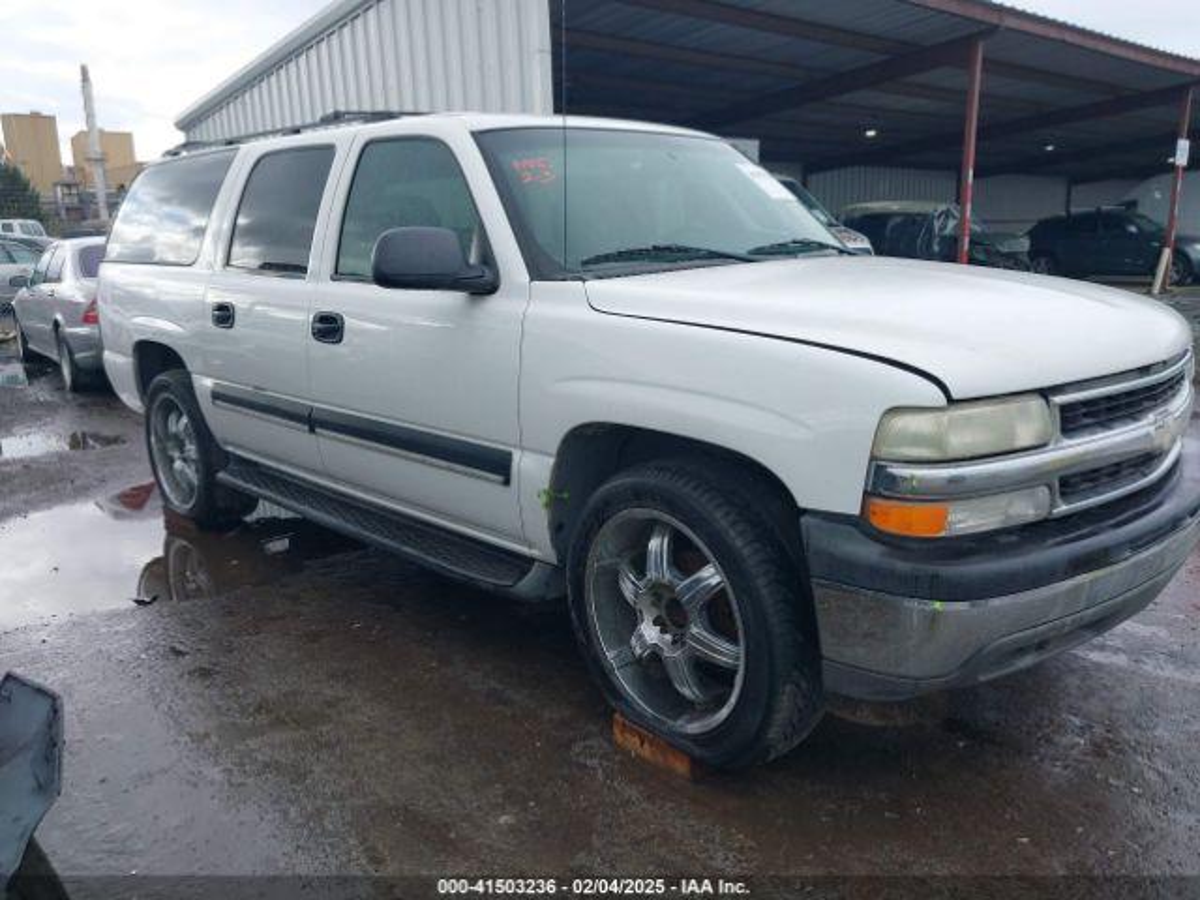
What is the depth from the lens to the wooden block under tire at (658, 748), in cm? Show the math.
Edge pixels: (611, 726), (698, 778)
Actual span across the line of sight ~ 30.1 cm
Span in pixels = sqrt((698 - 611)**2 + (778 - 726)**2) = 101 px
Focal length ~ 950 px
Distance = focal length * actual span / span in pixels = 950 * 30.1 / 101 = 283.1 cm
